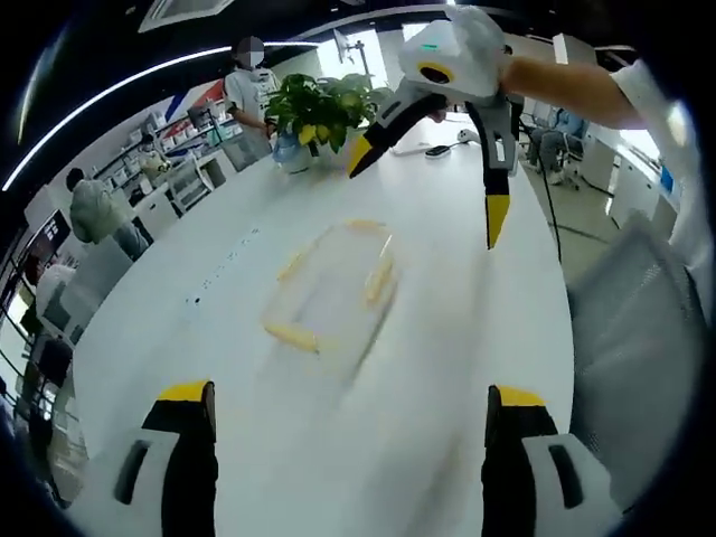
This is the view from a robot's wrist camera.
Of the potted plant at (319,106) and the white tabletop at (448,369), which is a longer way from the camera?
the potted plant
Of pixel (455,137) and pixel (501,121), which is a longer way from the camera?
pixel (455,137)
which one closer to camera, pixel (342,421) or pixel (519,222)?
pixel (342,421)
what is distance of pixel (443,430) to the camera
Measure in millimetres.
180 millimeters
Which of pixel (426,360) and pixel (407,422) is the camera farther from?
pixel (426,360)
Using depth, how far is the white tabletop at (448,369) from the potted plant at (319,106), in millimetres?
665 millimeters
